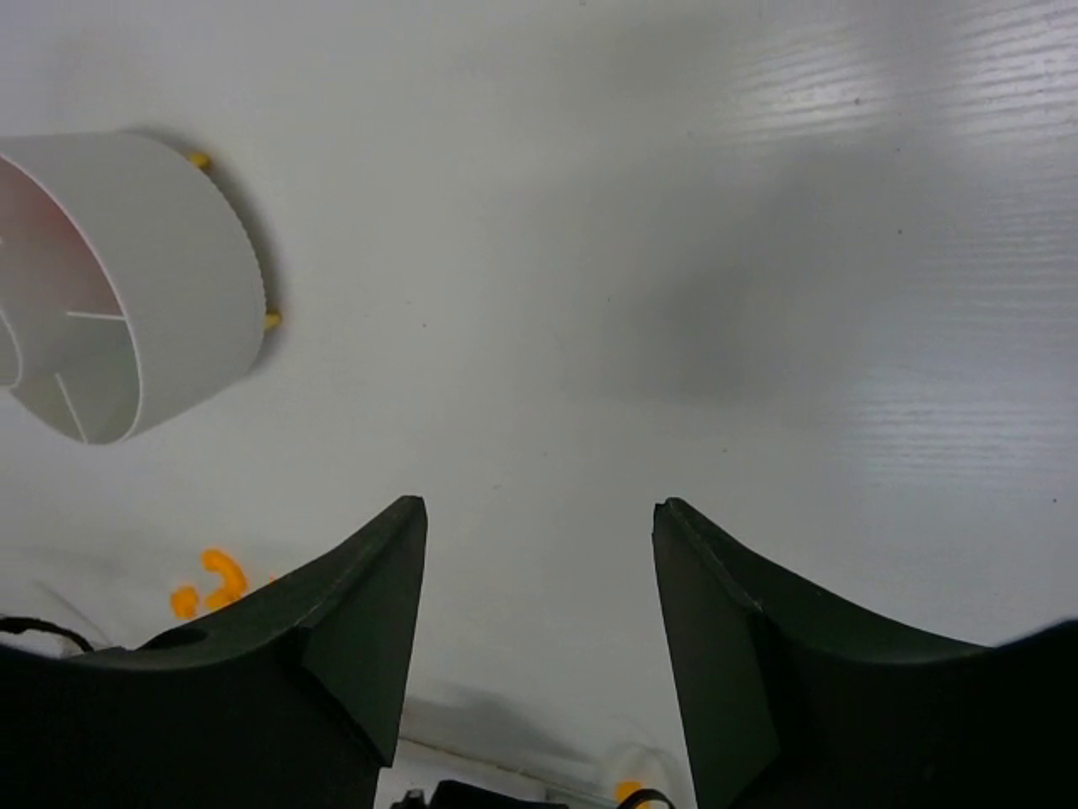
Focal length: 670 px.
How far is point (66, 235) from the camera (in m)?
0.313
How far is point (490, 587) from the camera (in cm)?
39.5
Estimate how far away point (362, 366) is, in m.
0.364
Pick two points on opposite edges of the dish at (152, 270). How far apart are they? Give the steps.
Actual size ≈ 14.9 cm
Edges: (133, 133), (133, 437)
Apparent size = 437 - 133 = 304 px
